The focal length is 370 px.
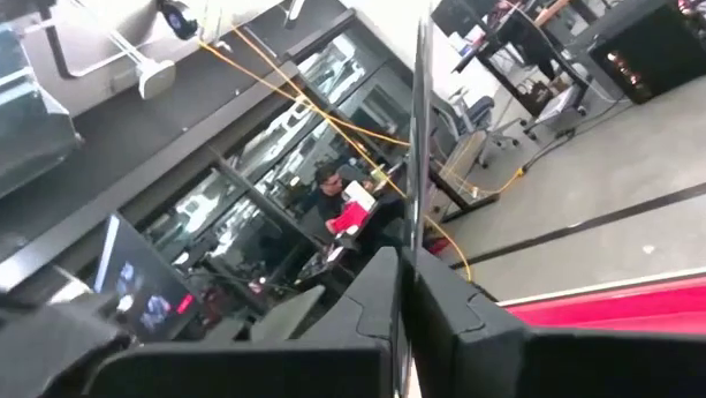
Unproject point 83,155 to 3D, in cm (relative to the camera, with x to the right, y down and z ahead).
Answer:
(-228.9, -37.3, 318.8)

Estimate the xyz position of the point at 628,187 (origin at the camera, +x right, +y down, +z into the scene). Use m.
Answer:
(1.513, -0.064, 1.996)

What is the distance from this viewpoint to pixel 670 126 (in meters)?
2.086

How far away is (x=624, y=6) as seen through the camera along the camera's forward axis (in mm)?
2350

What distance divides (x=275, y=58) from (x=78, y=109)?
6.194 feet

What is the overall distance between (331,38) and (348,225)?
2718 mm

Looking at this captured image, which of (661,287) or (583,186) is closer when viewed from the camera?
(661,287)

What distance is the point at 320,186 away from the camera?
11.339 feet

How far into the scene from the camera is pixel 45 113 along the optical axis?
8.416ft

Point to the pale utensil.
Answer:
(420, 162)

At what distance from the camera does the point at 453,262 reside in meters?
3.056

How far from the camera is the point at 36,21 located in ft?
7.972

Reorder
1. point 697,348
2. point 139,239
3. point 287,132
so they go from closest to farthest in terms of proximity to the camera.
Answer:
1. point 697,348
2. point 139,239
3. point 287,132

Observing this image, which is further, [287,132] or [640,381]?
[287,132]

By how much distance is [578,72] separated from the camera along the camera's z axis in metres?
3.197

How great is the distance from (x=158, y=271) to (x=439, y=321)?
103.7 centimetres

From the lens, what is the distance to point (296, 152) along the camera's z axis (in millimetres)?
3923

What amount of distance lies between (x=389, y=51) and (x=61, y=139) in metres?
3.487
